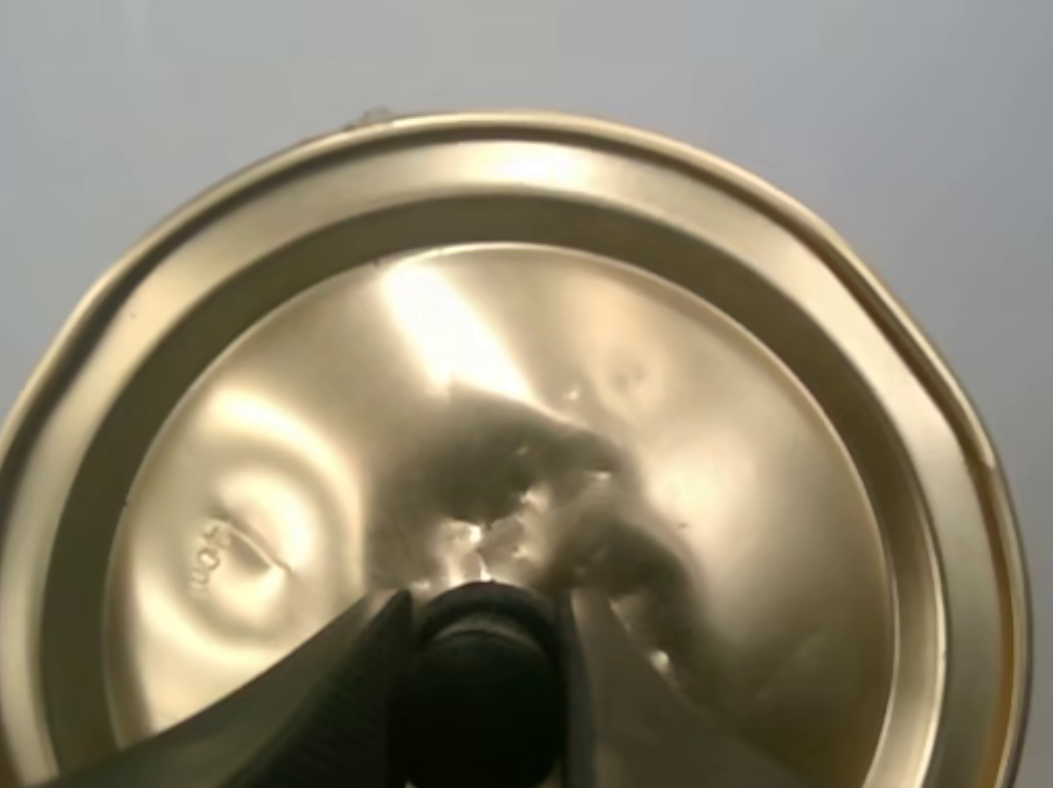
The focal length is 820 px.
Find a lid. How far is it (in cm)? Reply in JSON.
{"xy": [546, 352], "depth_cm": 13.6}
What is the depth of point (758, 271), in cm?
12.9
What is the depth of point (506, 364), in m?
0.14
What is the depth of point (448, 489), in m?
0.14
